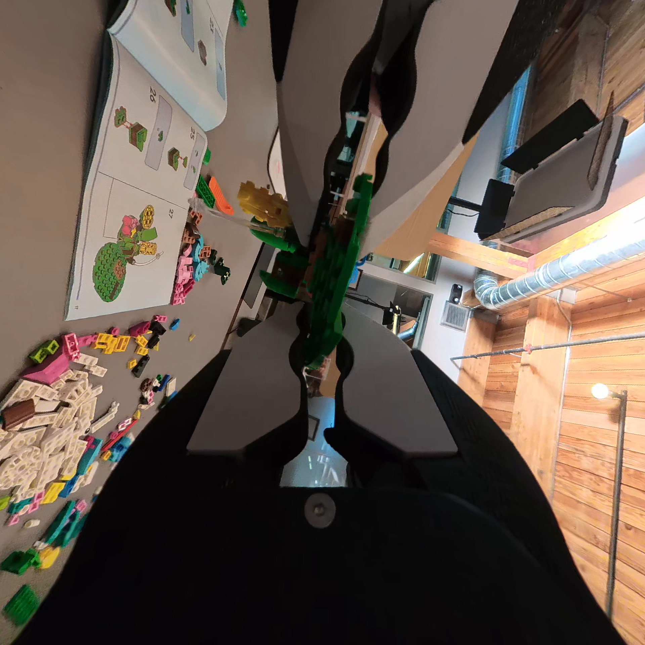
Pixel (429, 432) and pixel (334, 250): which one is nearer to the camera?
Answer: pixel (429, 432)
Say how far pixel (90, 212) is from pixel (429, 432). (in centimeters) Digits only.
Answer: 25.9
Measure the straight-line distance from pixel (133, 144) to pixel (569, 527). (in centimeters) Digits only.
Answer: 363.3
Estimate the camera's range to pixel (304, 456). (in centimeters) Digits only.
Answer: 383.2
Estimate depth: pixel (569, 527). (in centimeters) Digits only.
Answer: 232.2
